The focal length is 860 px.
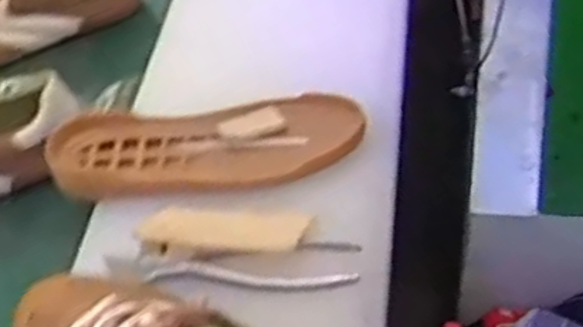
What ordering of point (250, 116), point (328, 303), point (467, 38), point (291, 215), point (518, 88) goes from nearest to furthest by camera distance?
point (328, 303) → point (291, 215) → point (250, 116) → point (518, 88) → point (467, 38)

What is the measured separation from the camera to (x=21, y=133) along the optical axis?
2.631 feet

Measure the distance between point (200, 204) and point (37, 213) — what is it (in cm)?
17.7

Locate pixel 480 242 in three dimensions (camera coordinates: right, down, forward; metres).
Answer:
(0.184, 0.078, 0.822)

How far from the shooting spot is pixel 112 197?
0.726 m

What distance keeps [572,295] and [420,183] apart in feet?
2.373

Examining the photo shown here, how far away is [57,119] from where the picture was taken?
0.809m

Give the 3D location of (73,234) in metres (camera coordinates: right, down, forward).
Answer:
(-0.188, 0.062, 0.770)

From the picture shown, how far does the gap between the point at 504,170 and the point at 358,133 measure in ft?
0.582

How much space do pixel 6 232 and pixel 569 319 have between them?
519 mm

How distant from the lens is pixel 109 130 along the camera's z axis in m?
0.771

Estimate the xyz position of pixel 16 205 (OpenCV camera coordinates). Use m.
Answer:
(-0.250, 0.040, 0.818)

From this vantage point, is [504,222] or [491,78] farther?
[491,78]

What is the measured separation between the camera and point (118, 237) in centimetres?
69.7

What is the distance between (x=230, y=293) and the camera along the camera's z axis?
638 mm

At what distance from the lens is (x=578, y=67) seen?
0.628m

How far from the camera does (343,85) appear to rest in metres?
0.829

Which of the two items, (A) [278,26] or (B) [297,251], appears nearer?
(B) [297,251]

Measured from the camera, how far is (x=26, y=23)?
0.952m

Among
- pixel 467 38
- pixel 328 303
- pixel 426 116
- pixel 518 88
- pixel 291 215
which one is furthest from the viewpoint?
pixel 426 116

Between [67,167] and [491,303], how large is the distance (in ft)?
1.396

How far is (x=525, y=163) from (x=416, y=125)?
69.9 centimetres

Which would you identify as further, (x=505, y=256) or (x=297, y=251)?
(x=505, y=256)
